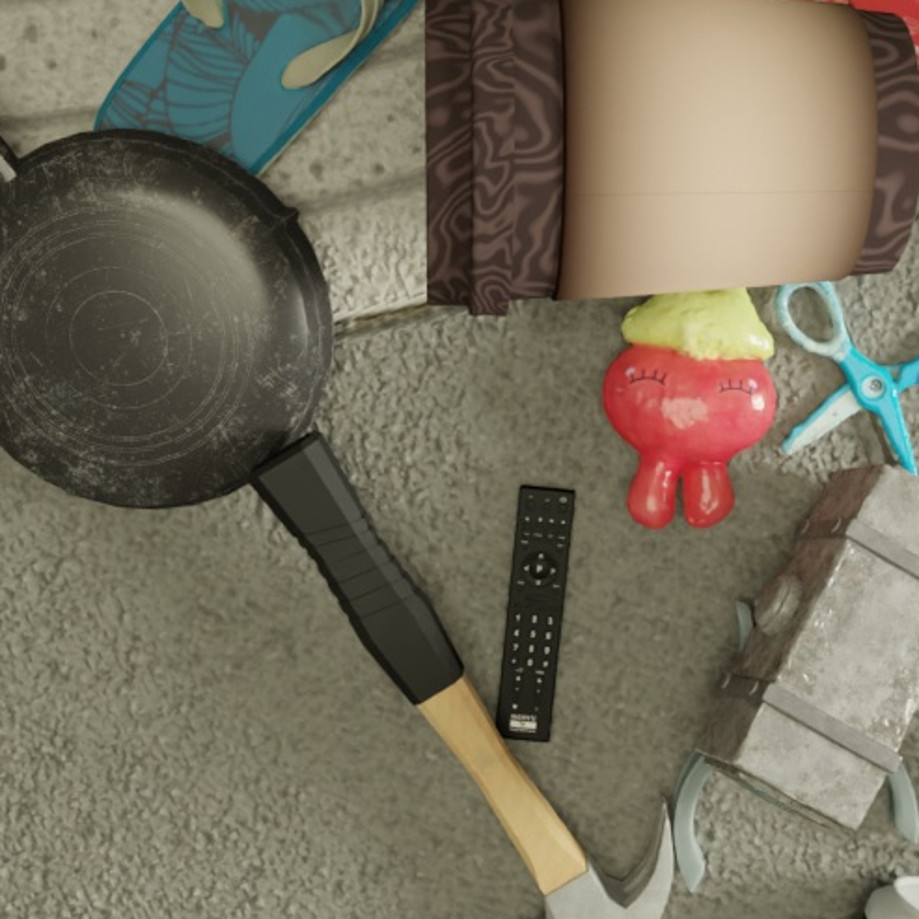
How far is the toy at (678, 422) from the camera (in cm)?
89.8
